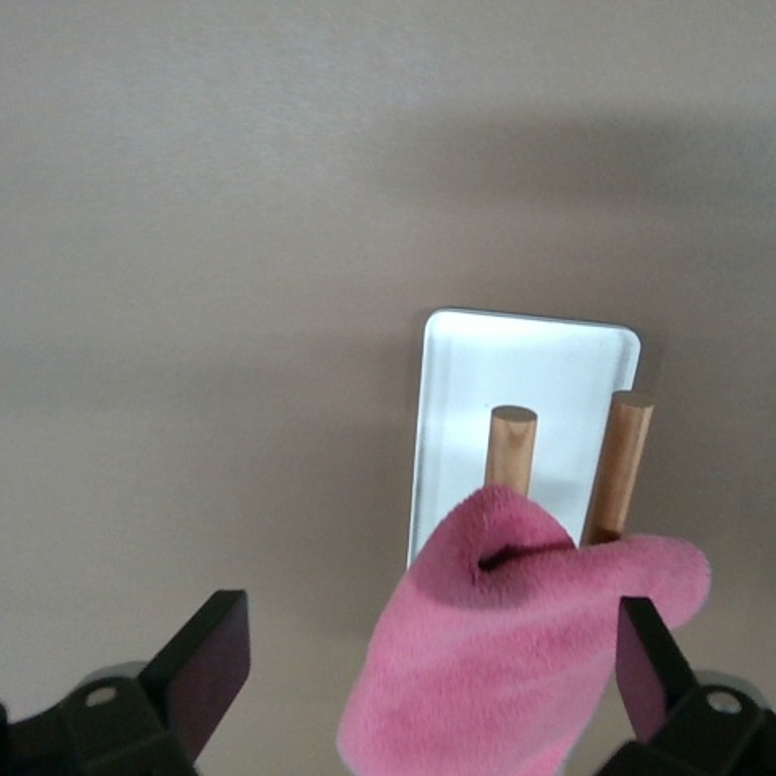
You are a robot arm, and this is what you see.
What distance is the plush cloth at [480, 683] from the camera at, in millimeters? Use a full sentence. The depth of the plush cloth at [480, 683] is 205 mm.
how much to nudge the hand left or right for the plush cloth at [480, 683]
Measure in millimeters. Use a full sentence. The TCP must translate sideways to align with the plush cloth at [480, 683], by 13 mm right.
